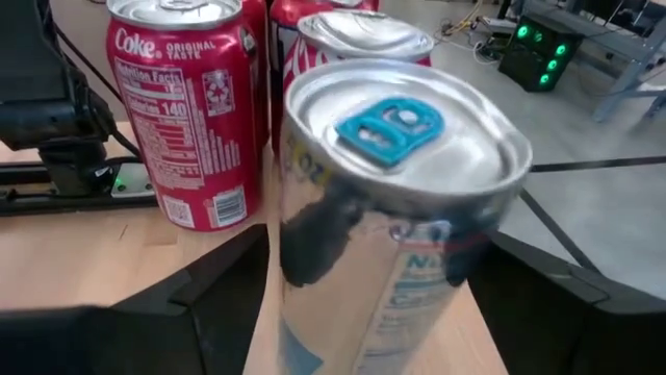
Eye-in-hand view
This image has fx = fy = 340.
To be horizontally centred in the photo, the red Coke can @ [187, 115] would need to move right.
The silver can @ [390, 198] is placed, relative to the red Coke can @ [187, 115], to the right in this shot.
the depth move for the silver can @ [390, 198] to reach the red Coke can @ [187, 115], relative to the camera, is farther
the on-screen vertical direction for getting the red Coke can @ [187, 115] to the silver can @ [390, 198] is down
